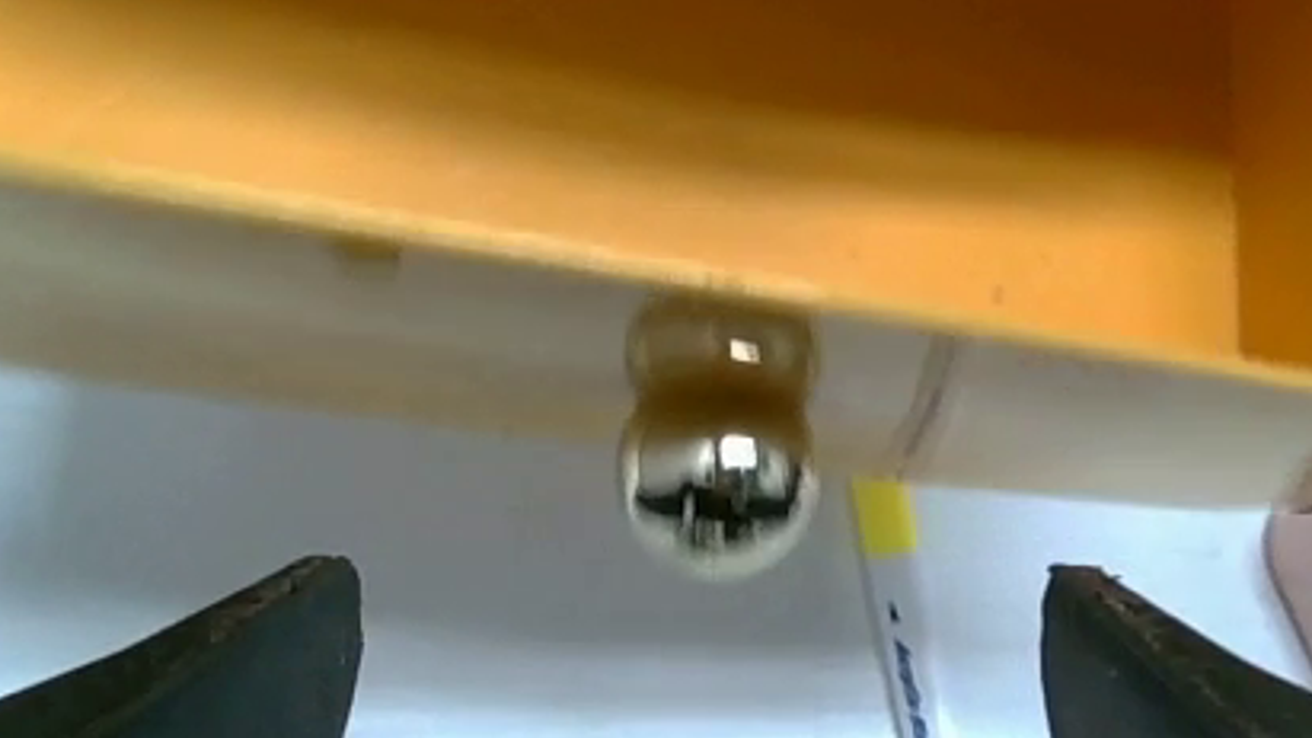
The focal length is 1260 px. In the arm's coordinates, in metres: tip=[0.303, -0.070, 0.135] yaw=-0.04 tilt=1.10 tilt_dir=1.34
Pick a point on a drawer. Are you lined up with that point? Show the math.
Drawer: pixel (292, 36)
Where the gripper would land if lowered vertically: (694, 590)
Offset right in the picture ~ -0.050 m
Offset up in the picture ~ 0.077 m
Picture right, in the arm's axes = (cos(yaw), sin(yaw)) = (cos(-0.04), sin(-0.04)) = (0.999, -0.040)
Picture up, in the arm's axes = (-sin(yaw), cos(yaw)) = (0.040, 0.999)
Move = offset right * picture right + offset up * picture up = -0.050 * (0.999, -0.040) + 0.077 * (0.040, 0.999) = (-0.047, 0.079) m
Target = tip + move = (0.303, -0.070) + (-0.047, 0.079) = (0.256, 0.009) m
Length of the move = sqrt((-0.047)**2 + 0.079**2) = 0.092 m
Lined up (within 0.02 m)? 0.092 >= 0.02, so no
